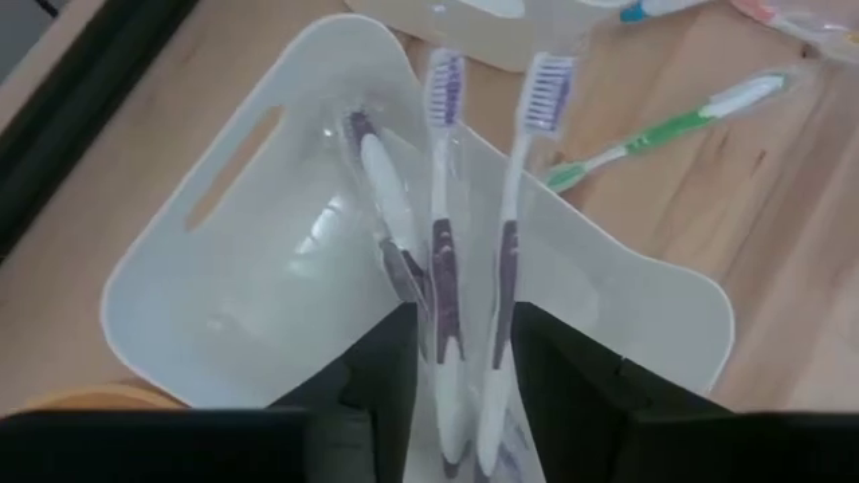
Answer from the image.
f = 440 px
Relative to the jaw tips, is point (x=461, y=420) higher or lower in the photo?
In the photo, point (x=461, y=420) appears lower than the jaw tips.
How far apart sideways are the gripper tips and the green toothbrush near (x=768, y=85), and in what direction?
Close to 0.194 meters right.
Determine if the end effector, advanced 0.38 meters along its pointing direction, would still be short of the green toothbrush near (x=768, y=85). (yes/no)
no
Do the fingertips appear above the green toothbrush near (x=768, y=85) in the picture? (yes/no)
No.
